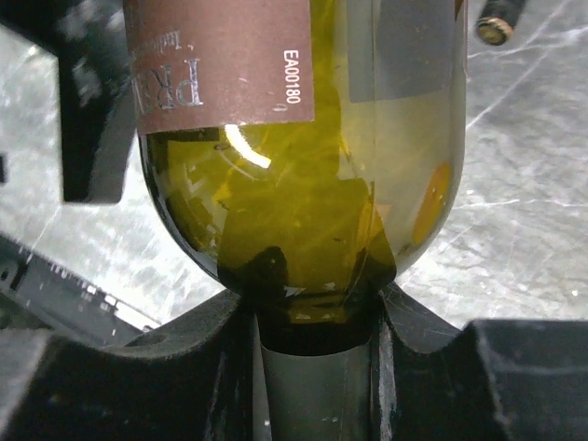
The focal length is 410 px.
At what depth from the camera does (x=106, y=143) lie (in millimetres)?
138

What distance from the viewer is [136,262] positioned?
41.3cm

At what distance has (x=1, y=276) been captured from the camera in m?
0.426

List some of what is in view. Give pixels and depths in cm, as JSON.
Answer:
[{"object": "wine bottle", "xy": [308, 201], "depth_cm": 8.0}]

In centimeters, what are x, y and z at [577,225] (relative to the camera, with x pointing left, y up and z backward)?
(-26.4, -0.4, -34.9)

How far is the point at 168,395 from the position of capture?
57mm

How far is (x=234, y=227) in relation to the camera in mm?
85

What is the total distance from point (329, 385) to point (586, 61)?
419 millimetres

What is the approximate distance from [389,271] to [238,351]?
38 millimetres

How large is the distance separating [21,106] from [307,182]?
47.1 cm

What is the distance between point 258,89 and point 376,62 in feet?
0.069

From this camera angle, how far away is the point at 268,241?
85mm

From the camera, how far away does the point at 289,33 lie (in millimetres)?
70

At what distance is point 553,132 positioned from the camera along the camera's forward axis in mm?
357

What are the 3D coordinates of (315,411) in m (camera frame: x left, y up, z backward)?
(-0.006, -0.048, -0.102)

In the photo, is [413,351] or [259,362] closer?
[413,351]

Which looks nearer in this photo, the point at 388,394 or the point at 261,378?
the point at 388,394

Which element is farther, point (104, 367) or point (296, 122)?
point (296, 122)
